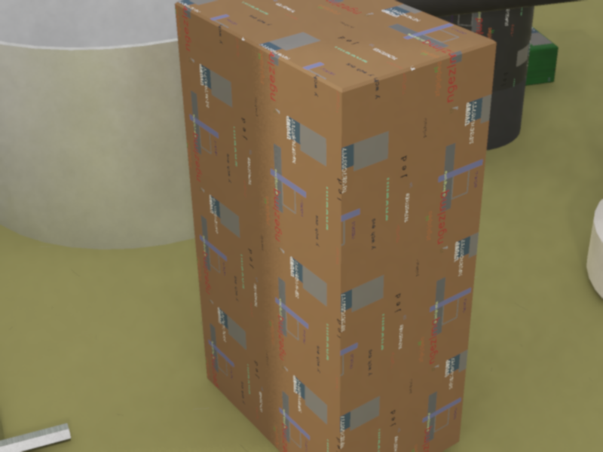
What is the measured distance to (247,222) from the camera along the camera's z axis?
35.8 centimetres

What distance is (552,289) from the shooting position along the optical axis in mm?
495

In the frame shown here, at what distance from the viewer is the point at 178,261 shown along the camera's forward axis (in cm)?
52.1

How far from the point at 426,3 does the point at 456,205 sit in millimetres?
201

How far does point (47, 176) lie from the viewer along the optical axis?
513 millimetres

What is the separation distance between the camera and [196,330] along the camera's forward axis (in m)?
0.471

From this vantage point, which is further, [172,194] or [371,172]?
[172,194]

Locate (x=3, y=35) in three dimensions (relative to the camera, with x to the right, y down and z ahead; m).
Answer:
(-0.186, -0.119, 0.618)

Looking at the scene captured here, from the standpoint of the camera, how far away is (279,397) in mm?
385

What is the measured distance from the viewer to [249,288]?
375mm

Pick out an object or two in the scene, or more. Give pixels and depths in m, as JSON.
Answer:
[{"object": "box", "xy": [336, 214], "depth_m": 0.307}]

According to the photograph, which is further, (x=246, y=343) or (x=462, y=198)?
(x=246, y=343)

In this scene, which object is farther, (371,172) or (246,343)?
(246,343)

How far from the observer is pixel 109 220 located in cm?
52.2

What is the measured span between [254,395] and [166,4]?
34.1 centimetres

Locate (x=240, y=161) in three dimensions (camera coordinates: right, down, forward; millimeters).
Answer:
(-21, -23, 347)

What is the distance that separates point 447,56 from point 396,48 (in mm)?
16

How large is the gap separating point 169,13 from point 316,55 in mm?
379
